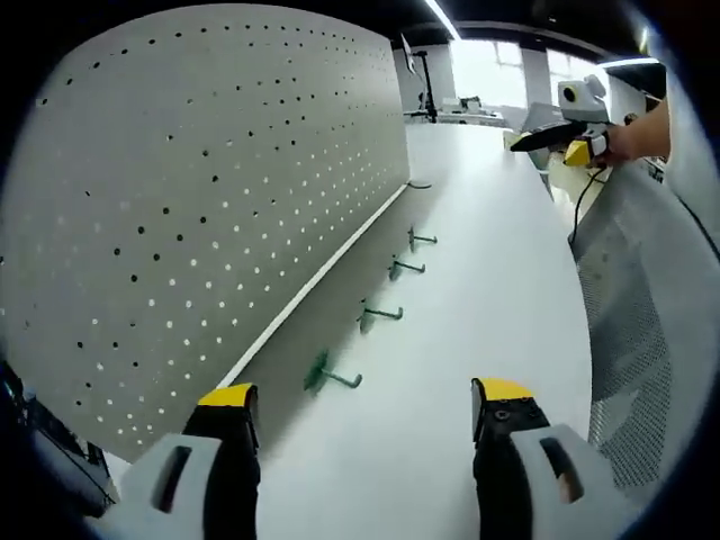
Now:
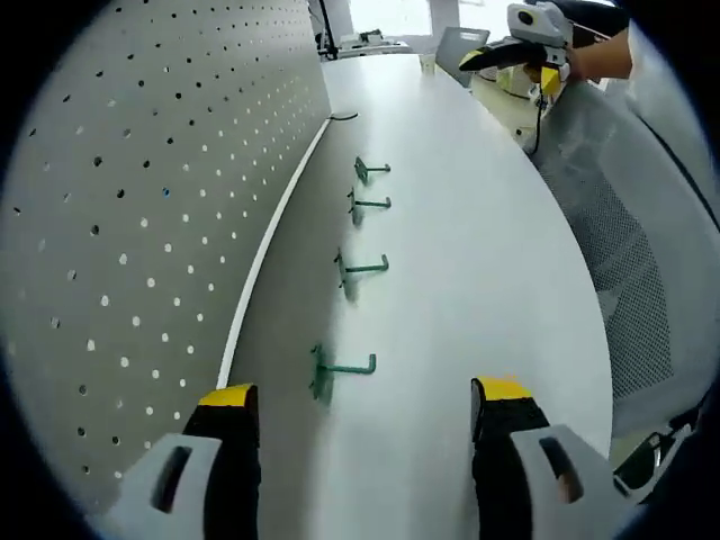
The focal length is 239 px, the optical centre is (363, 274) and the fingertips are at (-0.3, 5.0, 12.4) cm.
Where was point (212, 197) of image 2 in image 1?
[270, 240]
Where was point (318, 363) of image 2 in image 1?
[318, 366]
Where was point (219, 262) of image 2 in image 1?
[264, 289]
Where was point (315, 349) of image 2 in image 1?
[320, 356]
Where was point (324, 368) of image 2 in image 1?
[321, 371]
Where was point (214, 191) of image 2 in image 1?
[273, 236]
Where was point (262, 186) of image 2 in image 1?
[319, 240]
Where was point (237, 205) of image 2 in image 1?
[292, 251]
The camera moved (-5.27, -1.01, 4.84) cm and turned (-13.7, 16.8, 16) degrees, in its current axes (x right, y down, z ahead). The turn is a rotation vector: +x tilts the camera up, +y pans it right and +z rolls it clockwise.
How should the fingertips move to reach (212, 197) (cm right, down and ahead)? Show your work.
In image 1: (270, 240)
Lens distortion: too large to triangulate
Depth ~ 15.3 cm
Right of the camera ~ -11.9 cm
Down from the camera ~ -6.1 cm
Offset = (right, down, depth) - fingertips = (-11.9, -6.1, 15.3) - (-0.3, 5.0, 12.4) = (-11.6, -11.1, 2.9) cm
Is that point where the fingertips would close? no
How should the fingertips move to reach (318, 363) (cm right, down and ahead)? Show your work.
In image 1: (318, 366)
Lens distortion: small
With the camera's turn undone = (318, 366) rotated by (13.7, -16.8, -16) degrees = (267, 329)
Disparity in x = 267 - 318 = -51 px
Pixels from centre = 267 - 363 = -96 px
Depth = (focal length * move right - pixels from centre * move ahead) / disparity = (239 * (-5.27) - (-96) * 4.84) / (-51) = (-1259.53 - (-464.64)) / (-51) = -794.89 / (-51) = 15.6 cm
Right of the camera ~ -3.1 cm
Down from the camera ~ 6.2 cm
Offset = (right, down, depth) - fingertips = (-3.1, 6.2, 15.6) - (-0.3, 5.0, 12.4) = (-2.8, 1.2, 3.2) cm
Is that point where the fingertips would close? no
